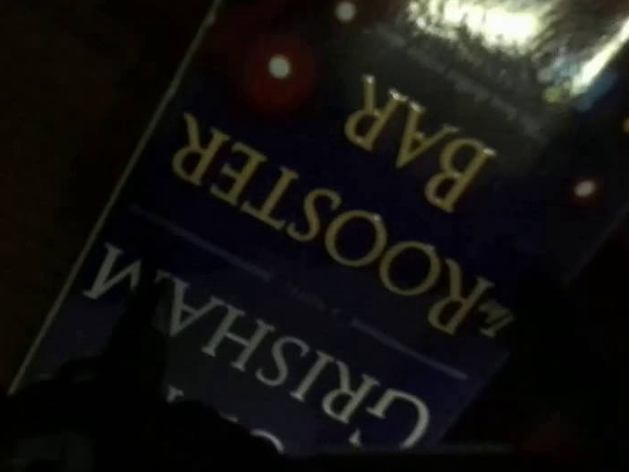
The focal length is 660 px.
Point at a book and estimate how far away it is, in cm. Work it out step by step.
Position in the image: (472, 45)
Edge pixels: (185, 59), (579, 268)
Apparent span = √((579 - 185)² + (268 - 59)²) = 446 px
Actual span ≈ 10.1 cm
Depth = focal length × actual span / apparent span = 660 × 10.1 / 446 = 14.9 cm
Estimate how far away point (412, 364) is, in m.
0.16
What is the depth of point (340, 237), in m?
0.15
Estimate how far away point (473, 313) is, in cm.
15.5
